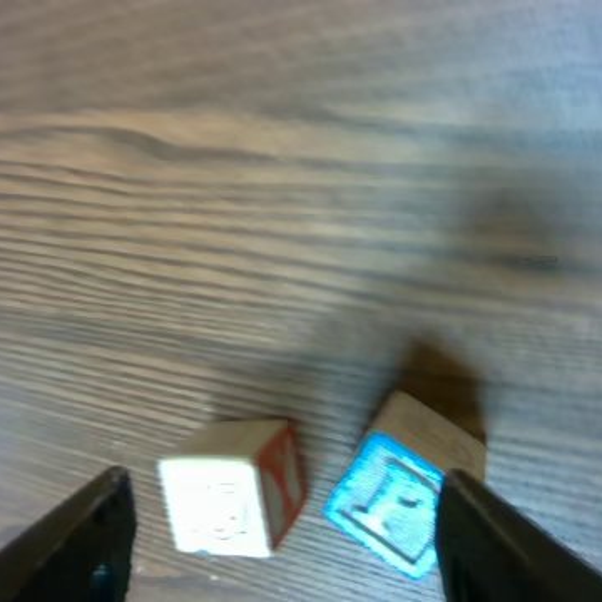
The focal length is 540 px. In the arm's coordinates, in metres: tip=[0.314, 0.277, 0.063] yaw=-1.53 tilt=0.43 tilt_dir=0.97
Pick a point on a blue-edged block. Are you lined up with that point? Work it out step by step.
Blue-edged block: pixel (385, 494)
Where the gripper would land: (367, 378)
Gap right in the image ≈ 0.011 m
Gap up in the image ≈ -0.017 m
Image right, in the arm's axes = (cos(yaw), sin(yaw)) = (cos(-1.53), sin(-1.53)) = (0.041, -0.999)
Image up, in the arm's axes = (-sin(yaw), cos(yaw)) = (0.999, 0.041)
Move = gap right × image right + gap up × image up = 0.011 × (0.041, -0.999) + (-0.017) × (0.999, 0.041) = (-0.017, -0.012) m
Goal = tip + move = (0.314, 0.277) + (-0.017, -0.012) = (0.297, 0.265) m
Length of the move = √((-0.017)² + (-0.012)²) = 0.021 m
Lined up (within 0.02 m)? 0.021 ≥ 0.02, so no
